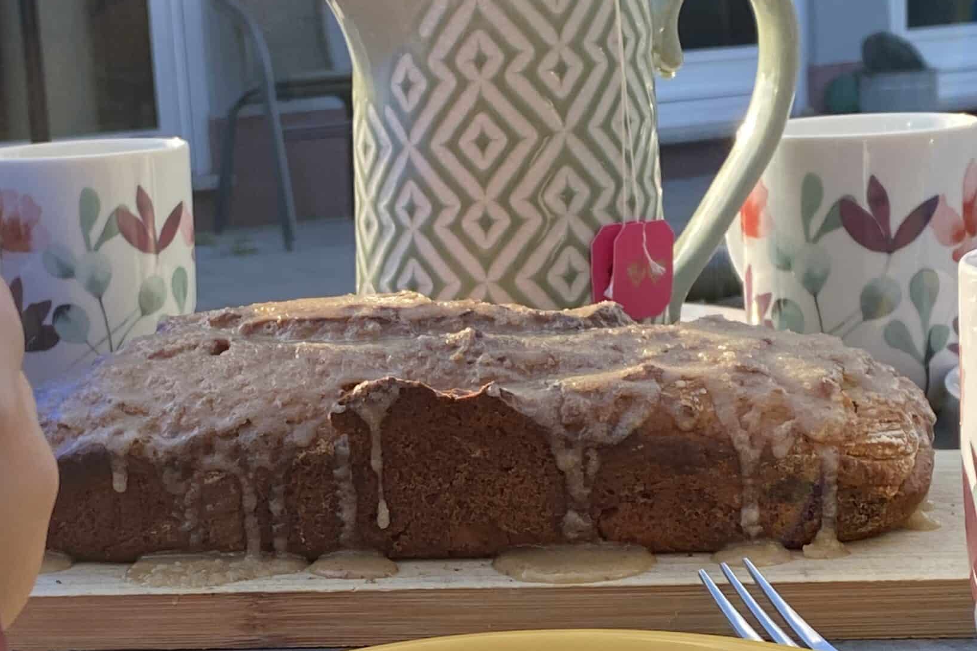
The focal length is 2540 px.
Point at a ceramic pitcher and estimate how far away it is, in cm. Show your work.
Position in the image: (529, 109)
Edges: (354, 150), (796, 53)
Apparent span = √((796 − 354)² + (150 − 53)²) = 453 px
True span ≈ 17.2 cm
Depth = focal length × true span ÷ apparent span = 2540 × 17.2 ÷ 453 = 96.4 cm
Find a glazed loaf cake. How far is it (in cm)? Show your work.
Position in the image: (476, 435)
Edges: (53, 435), (929, 429)
Apparent span = √((929 − 53)² + (435 − 429)²) = 876 px
True span ≈ 28.3 cm
Depth = focal length × true span ÷ apparent span = 2540 × 28.3 ÷ 876 = 82.1 cm
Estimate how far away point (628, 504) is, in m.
0.809
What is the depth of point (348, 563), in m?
0.814
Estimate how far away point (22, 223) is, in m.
0.970
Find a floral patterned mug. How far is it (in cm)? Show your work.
Position in the image: (86, 242)
Edges: (22, 144), (148, 331)
Apparent span = √((148 − 22)² + (331 − 144)²) = 225 px
True span ≈ 8.7 cm
Depth = focal length × true span ÷ apparent span = 2540 × 8.7 ÷ 225 = 98.2 cm
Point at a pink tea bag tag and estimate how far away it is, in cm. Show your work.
Position in the image: (634, 266)
Edges: (628, 220), (643, 318)
Apparent span = √((643 − 628)² + (318 − 220)²) = 99 px
True span ≈ 3.8 cm
Depth = focal length × true span ÷ apparent span = 2540 × 3.8 ÷ 99 = 97.5 cm
